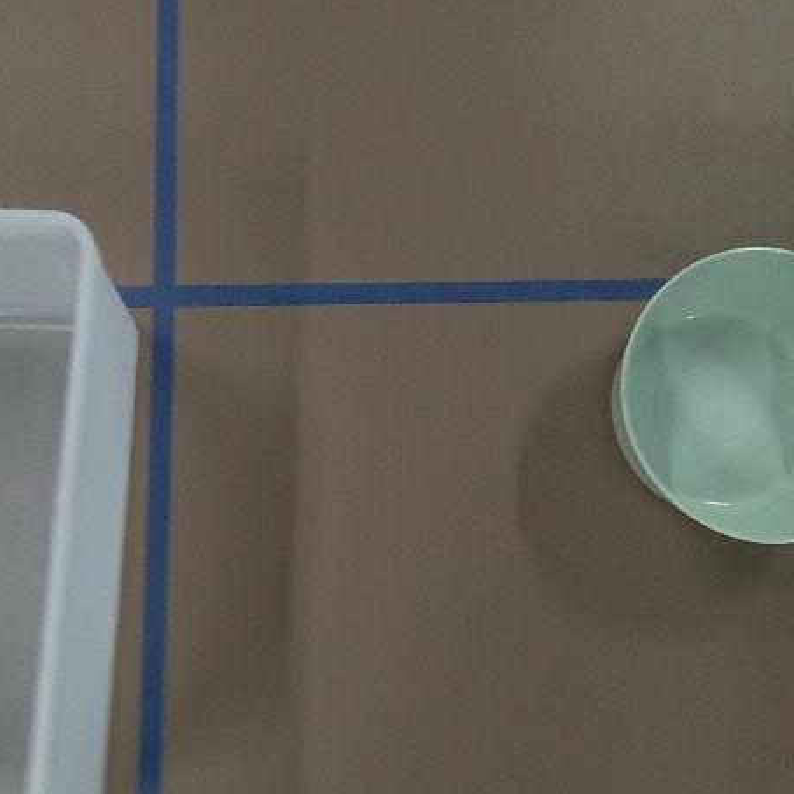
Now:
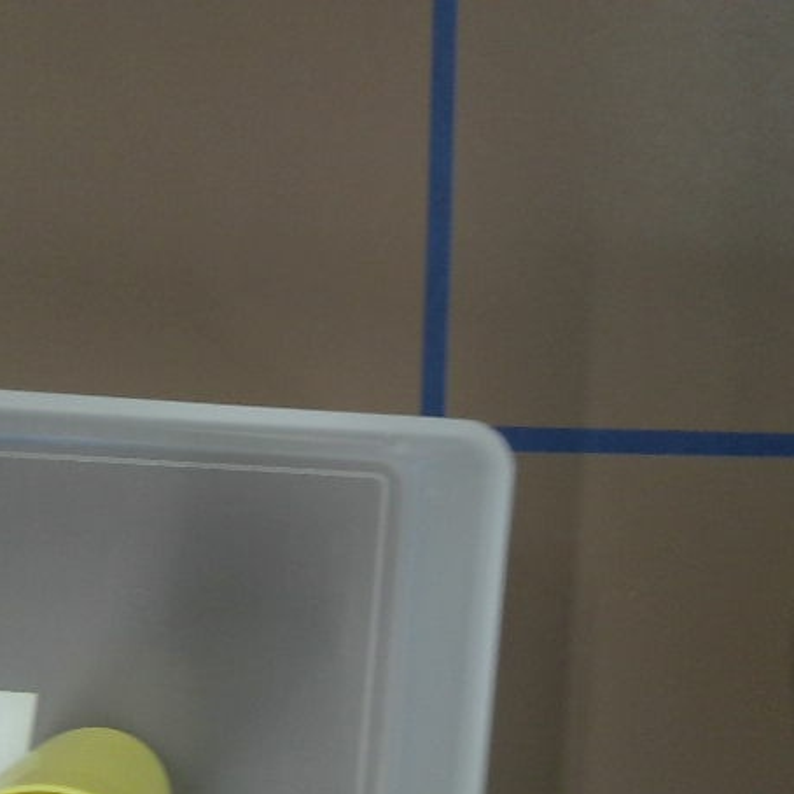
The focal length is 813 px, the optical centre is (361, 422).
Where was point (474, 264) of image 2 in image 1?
[199, 149]
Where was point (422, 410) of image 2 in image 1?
[154, 275]
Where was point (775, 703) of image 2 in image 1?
[502, 527]
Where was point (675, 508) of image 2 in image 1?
[394, 351]
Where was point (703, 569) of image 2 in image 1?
[424, 405]
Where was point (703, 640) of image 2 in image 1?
[427, 470]
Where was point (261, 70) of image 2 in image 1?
out of view
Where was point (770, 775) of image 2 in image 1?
[501, 595]
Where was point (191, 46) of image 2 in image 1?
out of view
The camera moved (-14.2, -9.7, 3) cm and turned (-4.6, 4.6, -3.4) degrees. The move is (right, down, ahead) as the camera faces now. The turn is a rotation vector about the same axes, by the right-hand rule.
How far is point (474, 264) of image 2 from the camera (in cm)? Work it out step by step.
In image 1: (199, 149)
Lens distortion: small
Without the rotation = (199, 149) rotated by (4.6, -4.6, 3.4) degrees = (143, 56)
Shift in x = 143 - 474 = -331 px
Pixels from centre = 143 - 361 = -218 px
Depth = (focal length * move right - pixels from centre * move ahead) / shift = (813 * (-14.2) - (-218) * 3) / (-331) = (-11544.6 - (-654)) / (-331) = -10890.6 / (-331) = 32.9 cm
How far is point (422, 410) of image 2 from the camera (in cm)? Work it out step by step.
In image 1: (154, 275)
Lens distortion: small
Without the rotation = (154, 275) rotated by (4.6, -4.6, 3.4) degrees = (90, 187)
Shift in x = 90 - 422 = -332 px
Pixels from centre = 90 - 361 = -271 px
Depth = (focal length * move right - pixels from centre * move ahead) / shift = (813 * (-14.2) - (-271) * 3) / (-332) = (-11544.6 - (-813)) / (-332) = -10731.6 / (-332) = 32.3 cm
